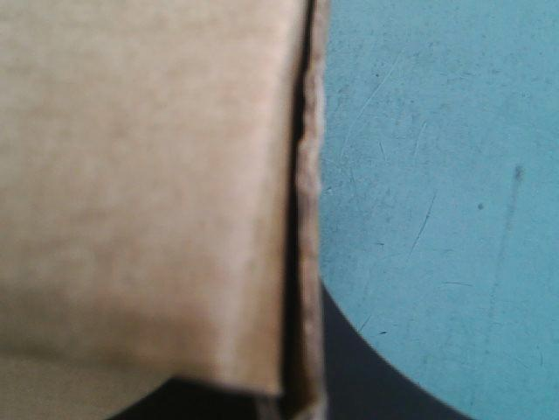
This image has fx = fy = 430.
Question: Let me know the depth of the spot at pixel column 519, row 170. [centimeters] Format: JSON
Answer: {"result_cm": 30.1}

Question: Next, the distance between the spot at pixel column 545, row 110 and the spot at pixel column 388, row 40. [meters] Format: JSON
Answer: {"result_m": 0.122}

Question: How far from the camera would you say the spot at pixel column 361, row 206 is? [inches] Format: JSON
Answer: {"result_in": 11.4}

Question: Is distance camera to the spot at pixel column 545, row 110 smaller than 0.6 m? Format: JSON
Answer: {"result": true}

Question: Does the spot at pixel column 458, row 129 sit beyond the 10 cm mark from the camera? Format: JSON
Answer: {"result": true}

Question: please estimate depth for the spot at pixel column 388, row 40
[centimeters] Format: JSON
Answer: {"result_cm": 31.4}

